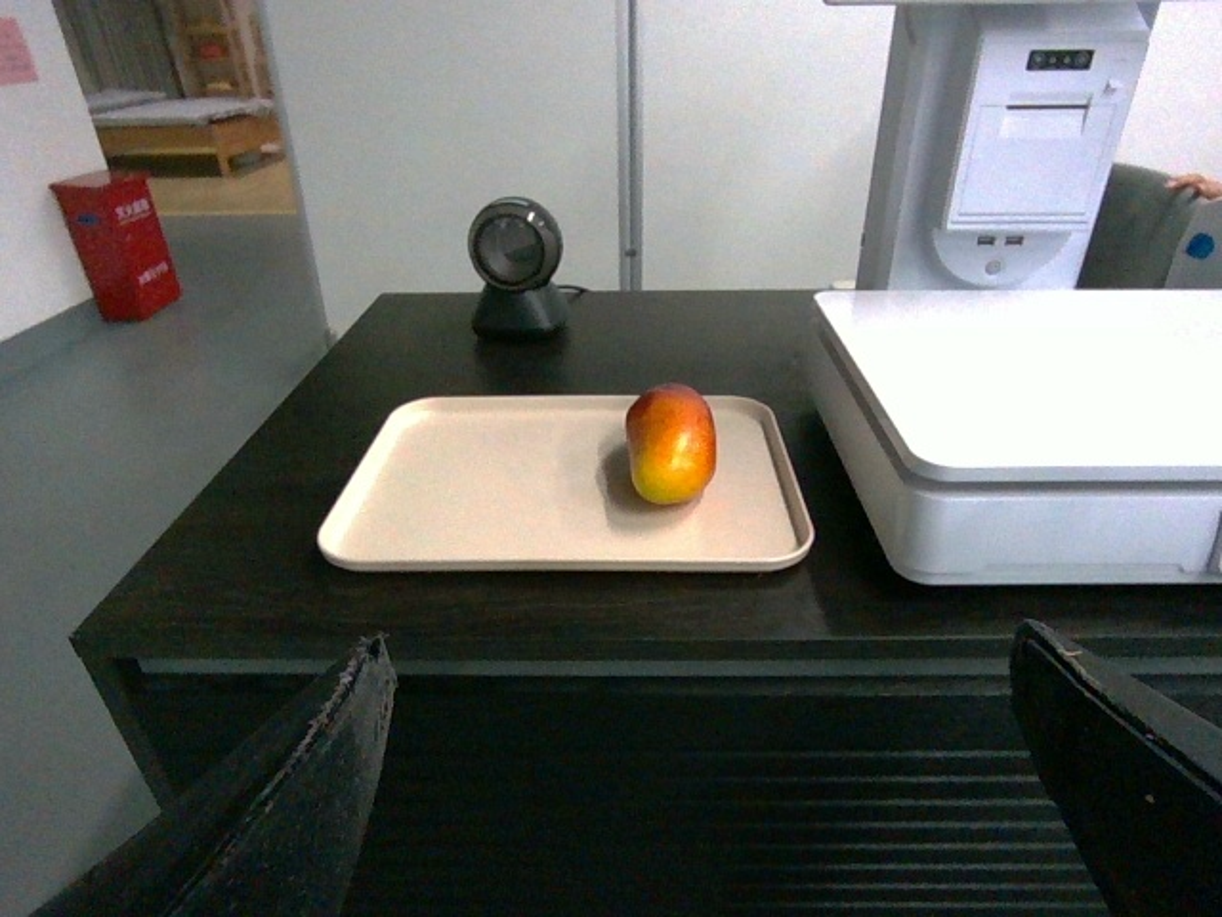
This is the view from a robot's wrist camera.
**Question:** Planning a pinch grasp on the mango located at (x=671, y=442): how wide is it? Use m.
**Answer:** 0.058 m

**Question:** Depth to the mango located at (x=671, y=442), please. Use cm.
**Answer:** 48.8 cm

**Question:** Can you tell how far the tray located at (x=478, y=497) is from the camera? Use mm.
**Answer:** 521 mm

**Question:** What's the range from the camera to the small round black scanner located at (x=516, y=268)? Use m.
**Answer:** 0.752 m

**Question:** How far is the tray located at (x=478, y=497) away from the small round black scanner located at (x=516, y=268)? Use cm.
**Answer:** 31.8 cm

